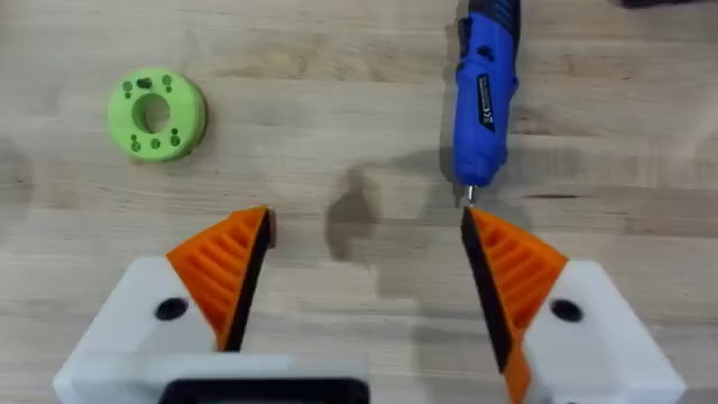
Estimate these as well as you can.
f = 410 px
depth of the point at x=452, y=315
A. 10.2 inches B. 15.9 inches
B
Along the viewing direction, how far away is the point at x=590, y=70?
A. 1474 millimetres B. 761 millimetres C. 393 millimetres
C
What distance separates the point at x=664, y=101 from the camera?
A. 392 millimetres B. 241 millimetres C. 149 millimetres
A
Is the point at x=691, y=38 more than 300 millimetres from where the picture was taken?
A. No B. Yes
B
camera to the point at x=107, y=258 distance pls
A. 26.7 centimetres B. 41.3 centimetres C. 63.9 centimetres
B
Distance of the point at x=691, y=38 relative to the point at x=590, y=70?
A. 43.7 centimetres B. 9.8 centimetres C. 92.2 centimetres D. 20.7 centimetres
B
